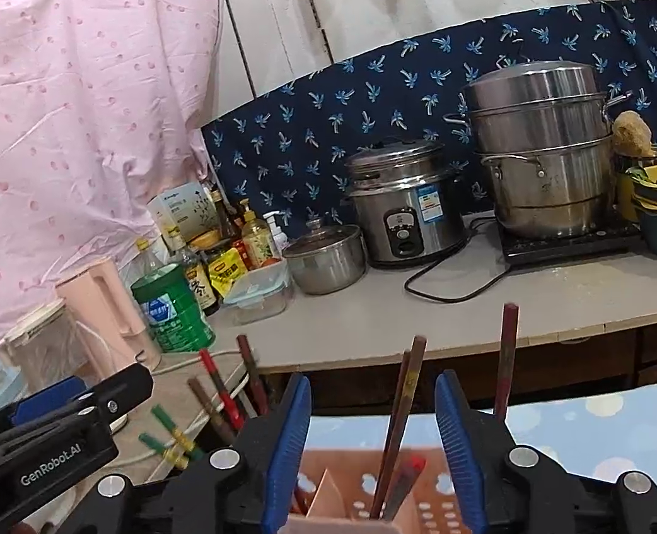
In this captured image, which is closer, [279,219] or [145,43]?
[145,43]

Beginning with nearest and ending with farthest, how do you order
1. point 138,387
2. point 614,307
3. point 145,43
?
1. point 138,387
2. point 614,307
3. point 145,43

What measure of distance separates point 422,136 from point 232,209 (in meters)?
0.607

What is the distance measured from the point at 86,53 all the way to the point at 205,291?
29.41 inches

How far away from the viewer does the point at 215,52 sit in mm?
1154

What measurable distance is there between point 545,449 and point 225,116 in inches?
46.92

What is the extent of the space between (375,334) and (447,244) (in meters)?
0.311

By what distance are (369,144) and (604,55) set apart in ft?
2.311

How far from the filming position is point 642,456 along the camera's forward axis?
0.255m

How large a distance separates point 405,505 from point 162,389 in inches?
20.76

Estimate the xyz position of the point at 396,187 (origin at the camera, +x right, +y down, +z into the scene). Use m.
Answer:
(0.136, -0.162, 0.780)

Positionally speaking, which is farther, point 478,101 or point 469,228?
point 469,228

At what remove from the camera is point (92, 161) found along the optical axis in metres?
0.818

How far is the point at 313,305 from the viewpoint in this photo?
2.730 ft

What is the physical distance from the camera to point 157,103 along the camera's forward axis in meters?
0.970

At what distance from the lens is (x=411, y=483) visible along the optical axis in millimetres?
236

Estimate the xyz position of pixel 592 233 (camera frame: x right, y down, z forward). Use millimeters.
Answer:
(481, -68, 599)

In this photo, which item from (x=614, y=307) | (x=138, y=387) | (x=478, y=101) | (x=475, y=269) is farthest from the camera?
(x=475, y=269)

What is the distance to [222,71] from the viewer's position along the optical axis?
46.88 inches

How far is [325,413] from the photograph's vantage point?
2.617 feet

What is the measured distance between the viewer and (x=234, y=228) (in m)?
1.106

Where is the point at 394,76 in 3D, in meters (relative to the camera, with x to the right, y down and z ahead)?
(0.161, -0.503, 0.934)

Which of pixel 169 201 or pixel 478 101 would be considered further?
pixel 169 201
